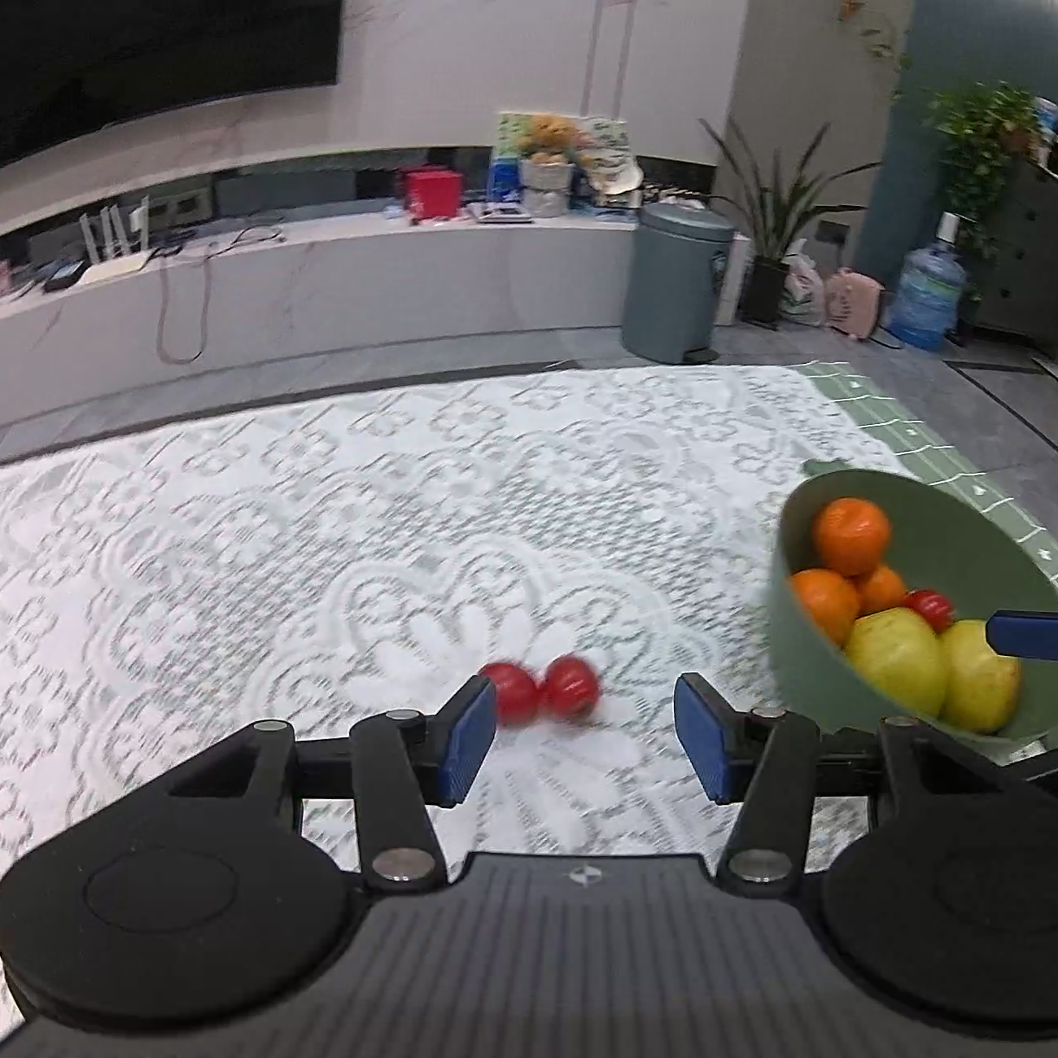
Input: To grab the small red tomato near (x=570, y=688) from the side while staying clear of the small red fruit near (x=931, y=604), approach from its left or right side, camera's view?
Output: left
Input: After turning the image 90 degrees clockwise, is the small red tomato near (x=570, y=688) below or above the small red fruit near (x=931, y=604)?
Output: above
